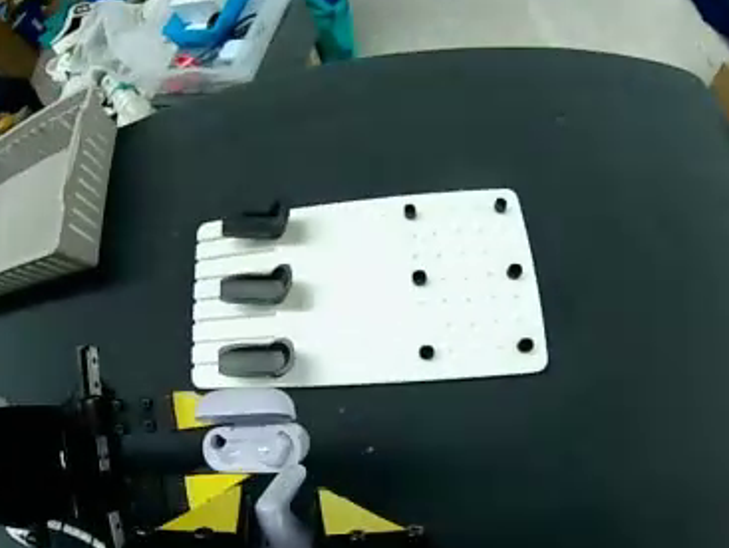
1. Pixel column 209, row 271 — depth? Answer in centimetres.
The depth is 36.7 cm.
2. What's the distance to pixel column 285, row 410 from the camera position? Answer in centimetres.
Looks like 17.6 cm.
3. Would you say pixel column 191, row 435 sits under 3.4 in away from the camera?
No
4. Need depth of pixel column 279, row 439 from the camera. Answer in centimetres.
The camera is 17.7 cm from pixel column 279, row 439.
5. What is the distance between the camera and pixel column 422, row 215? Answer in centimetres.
I'd estimate 36.1 cm.
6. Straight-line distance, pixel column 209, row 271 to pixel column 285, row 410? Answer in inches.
I'd say 9.0 in.
